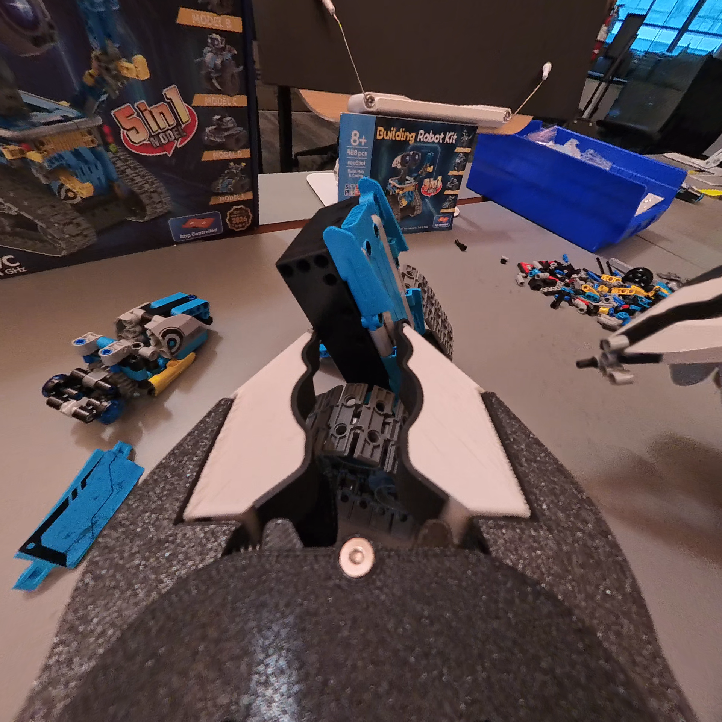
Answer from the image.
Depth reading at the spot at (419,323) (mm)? 190
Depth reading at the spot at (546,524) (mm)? 60
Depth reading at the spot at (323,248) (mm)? 111
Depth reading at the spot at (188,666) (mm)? 40
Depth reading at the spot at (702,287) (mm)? 164
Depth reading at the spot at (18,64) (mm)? 189
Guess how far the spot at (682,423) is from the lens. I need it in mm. 269
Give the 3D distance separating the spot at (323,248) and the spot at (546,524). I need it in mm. 103
